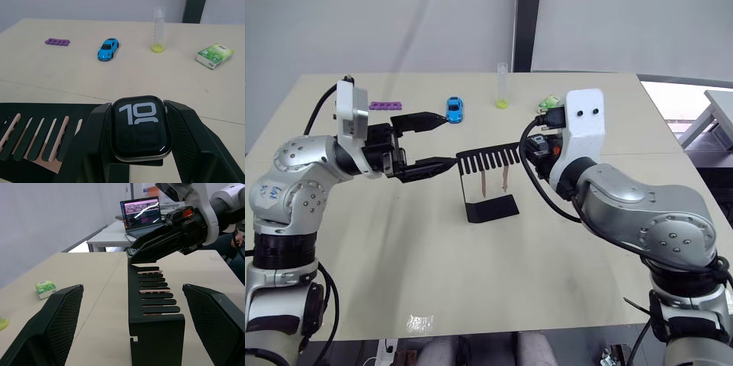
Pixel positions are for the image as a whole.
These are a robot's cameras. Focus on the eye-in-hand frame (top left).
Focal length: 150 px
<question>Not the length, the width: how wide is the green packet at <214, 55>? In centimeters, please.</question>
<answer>7.7</answer>
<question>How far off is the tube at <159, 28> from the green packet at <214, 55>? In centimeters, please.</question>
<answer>15.5</answer>
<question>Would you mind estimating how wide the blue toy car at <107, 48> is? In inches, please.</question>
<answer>1.6</answer>
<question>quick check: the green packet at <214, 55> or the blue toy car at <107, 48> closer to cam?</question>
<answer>green packet</answer>
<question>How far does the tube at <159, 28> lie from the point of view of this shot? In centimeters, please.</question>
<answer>39.9</answer>
